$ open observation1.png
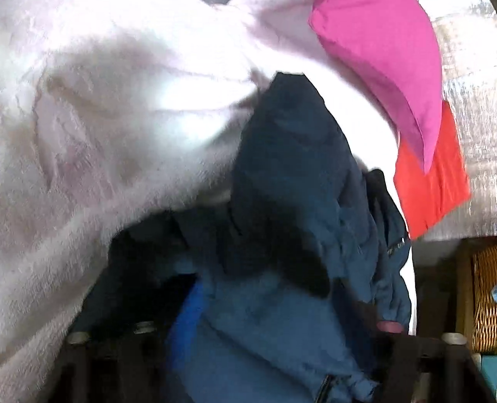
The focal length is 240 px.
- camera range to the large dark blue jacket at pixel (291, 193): 13 cm.
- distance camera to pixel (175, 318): 7 cm.
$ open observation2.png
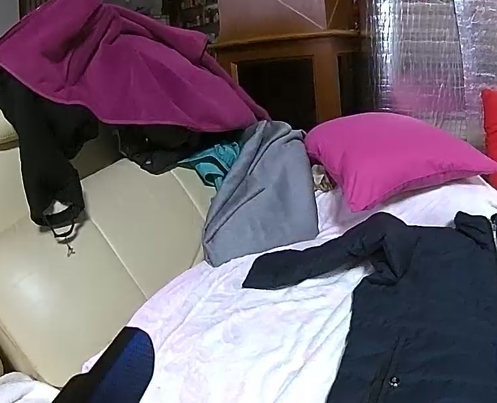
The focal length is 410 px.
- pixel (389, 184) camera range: 82 cm.
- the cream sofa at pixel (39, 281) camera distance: 62 cm.
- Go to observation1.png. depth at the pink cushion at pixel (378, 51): 20 cm.
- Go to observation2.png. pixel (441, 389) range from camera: 41 cm.
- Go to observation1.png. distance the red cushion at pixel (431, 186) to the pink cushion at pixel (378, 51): 65 cm.
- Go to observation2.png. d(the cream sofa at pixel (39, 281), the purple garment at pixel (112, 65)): 45 cm.
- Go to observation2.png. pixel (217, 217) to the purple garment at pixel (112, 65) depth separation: 13 cm.
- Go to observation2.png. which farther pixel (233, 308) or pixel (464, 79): Pixel (464, 79).
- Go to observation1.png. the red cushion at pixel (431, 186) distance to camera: 62 cm.
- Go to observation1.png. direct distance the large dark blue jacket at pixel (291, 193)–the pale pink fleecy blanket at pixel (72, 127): 13 cm.
